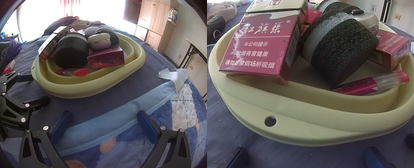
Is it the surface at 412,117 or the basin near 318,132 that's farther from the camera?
The surface at 412,117

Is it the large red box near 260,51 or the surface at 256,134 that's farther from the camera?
The surface at 256,134

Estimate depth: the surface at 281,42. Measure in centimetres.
8.9 cm

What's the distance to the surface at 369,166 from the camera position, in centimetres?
8.6 cm

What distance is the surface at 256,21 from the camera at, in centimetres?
9.8 cm

